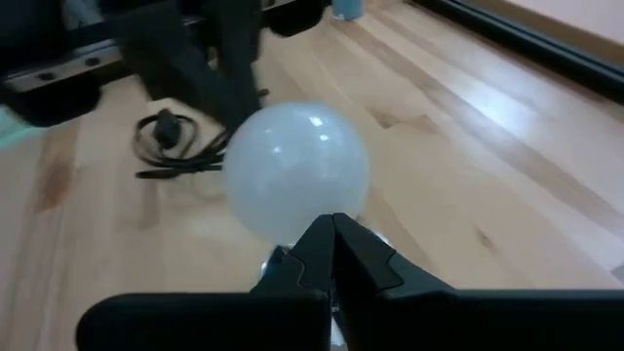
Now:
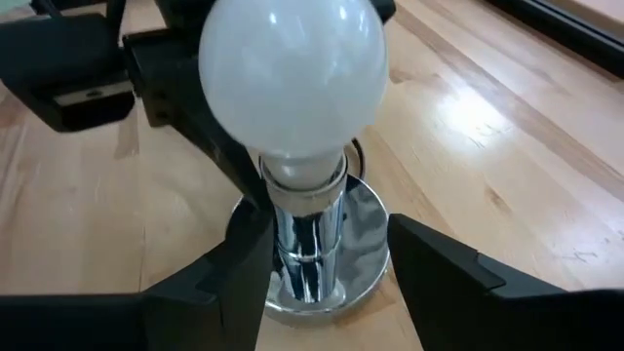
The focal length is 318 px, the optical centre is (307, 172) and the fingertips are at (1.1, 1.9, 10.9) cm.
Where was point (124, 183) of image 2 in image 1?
[149, 253]
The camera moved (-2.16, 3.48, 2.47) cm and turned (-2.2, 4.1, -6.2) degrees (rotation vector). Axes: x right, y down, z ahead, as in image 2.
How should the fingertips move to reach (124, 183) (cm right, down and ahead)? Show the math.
Match in image 1: (149, 253)
Lens distortion: small
Corrected for the turn = (149, 253) rotated by (2.2, -4.1, 6.2) degrees = (113, 224)
Parallax in y = 224 - 183 = 41 px
Pixels from centre = 224 - 172 = 52 px
Depth = (focal length * move down - pixels from centre * move ahead) / parallax = (318 * 3.48 - 52 * 2.47) / 41 = (1106.64 - 128.44) / 41 = 978.2 / 41 = 23.9 cm
Right of the camera ≈ -13.9 cm
Down from the camera ≈ 0.8 cm
From the fingertips = (right, down, depth) - fingertips = (-13.9, 0.8, 23.9) - (1.1, 1.9, 10.9) = (-15.0, -1.1, 13.0) cm
Would closing now pinch that exact spot? no
